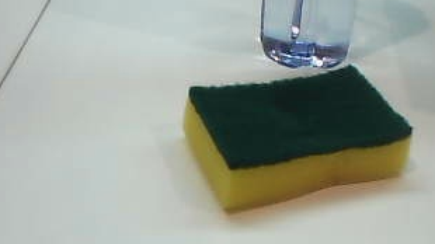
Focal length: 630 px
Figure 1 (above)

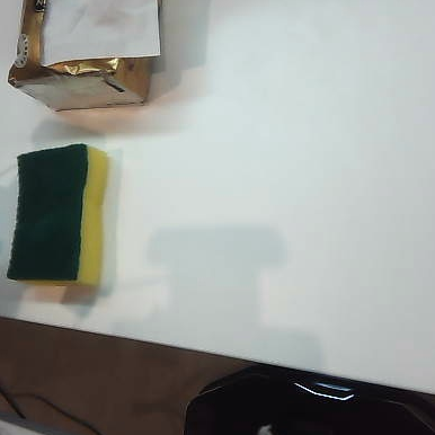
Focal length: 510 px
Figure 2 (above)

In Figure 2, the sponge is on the left.
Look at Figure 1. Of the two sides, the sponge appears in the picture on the right.
